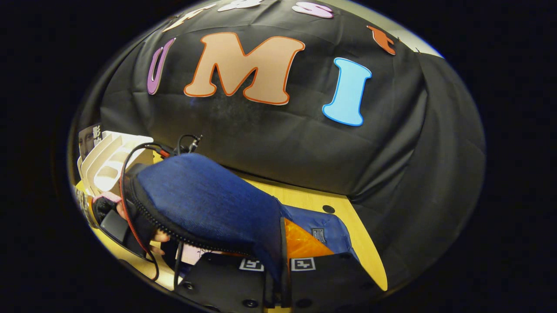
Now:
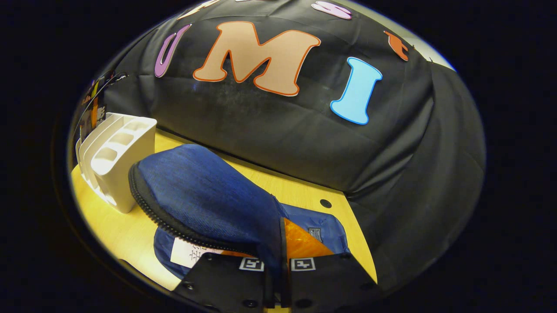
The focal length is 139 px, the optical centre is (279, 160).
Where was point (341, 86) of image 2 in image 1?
[331, 89]
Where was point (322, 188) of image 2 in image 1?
[324, 194]
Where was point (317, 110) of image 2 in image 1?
[310, 116]
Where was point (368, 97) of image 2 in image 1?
[360, 97]
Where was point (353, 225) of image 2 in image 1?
[357, 227]
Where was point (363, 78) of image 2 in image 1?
[352, 78]
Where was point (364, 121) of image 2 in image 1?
[359, 122]
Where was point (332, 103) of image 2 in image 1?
[324, 107]
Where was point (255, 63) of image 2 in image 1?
[243, 75]
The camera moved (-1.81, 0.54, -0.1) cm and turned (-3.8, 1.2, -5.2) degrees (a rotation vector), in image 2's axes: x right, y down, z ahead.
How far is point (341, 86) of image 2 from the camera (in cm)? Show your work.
In image 1: (331, 89)
Lens distortion: too large to triangulate
Depth by eye ≈ 38.6 cm
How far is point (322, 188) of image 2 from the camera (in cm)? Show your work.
In image 1: (324, 194)
Lens distortion: too large to triangulate
Depth by eye ≈ 60.9 cm
